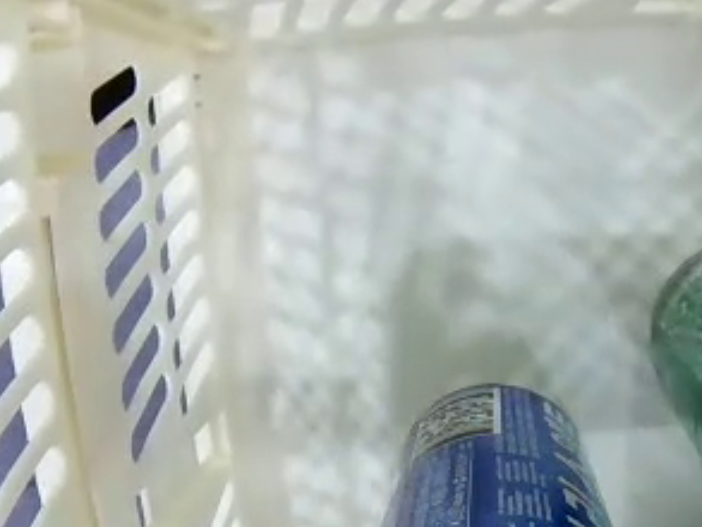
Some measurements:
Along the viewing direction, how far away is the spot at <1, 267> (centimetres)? 13.2
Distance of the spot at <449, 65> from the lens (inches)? 8.6
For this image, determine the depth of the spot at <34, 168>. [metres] 0.144
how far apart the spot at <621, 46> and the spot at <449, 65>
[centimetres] 4.4
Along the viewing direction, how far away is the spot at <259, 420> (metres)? 0.241
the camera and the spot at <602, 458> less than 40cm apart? Yes.
